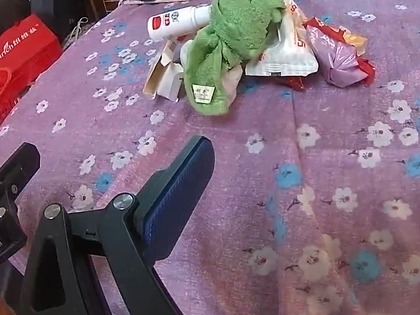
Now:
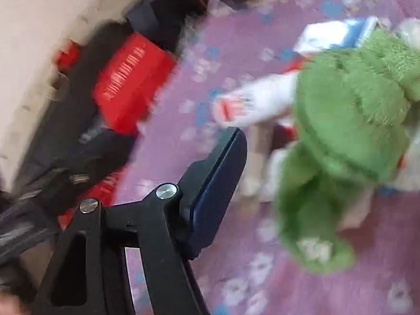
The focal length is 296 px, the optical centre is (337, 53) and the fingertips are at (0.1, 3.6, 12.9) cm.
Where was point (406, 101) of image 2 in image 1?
[270, 13]
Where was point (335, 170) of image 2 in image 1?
[232, 27]
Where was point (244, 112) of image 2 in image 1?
[169, 23]
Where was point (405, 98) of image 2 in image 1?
[270, 13]
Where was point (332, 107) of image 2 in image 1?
out of view
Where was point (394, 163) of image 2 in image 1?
[259, 51]
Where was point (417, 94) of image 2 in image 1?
[276, 18]
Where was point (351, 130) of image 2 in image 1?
[244, 10]
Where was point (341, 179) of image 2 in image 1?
[232, 39]
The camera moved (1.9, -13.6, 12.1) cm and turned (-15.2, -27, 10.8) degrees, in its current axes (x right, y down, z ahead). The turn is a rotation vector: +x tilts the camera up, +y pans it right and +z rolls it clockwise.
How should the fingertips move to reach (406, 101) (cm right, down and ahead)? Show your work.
Same point in image 1: (270, 13)
Lens distortion: small
With the camera's turn undone = (270, 13) rotated by (15.2, 27, -10.8) degrees = (397, -72)
Shift in y = -72 - 101 = -173 px
Pixels from centre = -72 - 53 = -125 px
Depth = (focal length * move down - pixels from centre * move ahead) / shift = (296 * (-13.6) - (-125) * 12.1) / (-173) = (-4025.6 - (-1512.5)) / (-173) = -2513.1 / (-173) = 14.5 cm
Right of the camera ≈ 3.5 cm
Down from the camera ≈ 2.5 cm
Offset = (right, down, depth) - fingertips = (3.5, 2.5, 14.5) - (0.1, 3.6, 12.9) = (3.4, -1.1, 1.6) cm
Between the fingers? no
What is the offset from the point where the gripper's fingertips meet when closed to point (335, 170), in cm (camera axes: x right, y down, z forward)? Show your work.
Same point in image 1: (232, 27)
Lens distortion: small
With the camera's turn undone = (232, 27) rotated by (15.2, 27, -10.8) degrees = (364, -46)
Shift in y = -46 - 170 = -216 px
Pixels from centre = -46 - 53 = -99 px
Depth = (focal length * move down - pixels from centre * move ahead) / shift = (296 * (-13.6) - (-99) * 12.1) / (-216) = (-4025.6 - (-1197.9)) / (-216) = -2827.7 / (-216) = 13.1 cm
Right of the camera ≈ -0.1 cm
Down from the camera ≈ 5.5 cm
Offset = (right, down, depth) - fingertips = (-0.1, 5.5, 13.1) - (0.1, 3.6, 12.9) = (-0.2, 1.9, 0.2) cm
Between the fingers? maybe
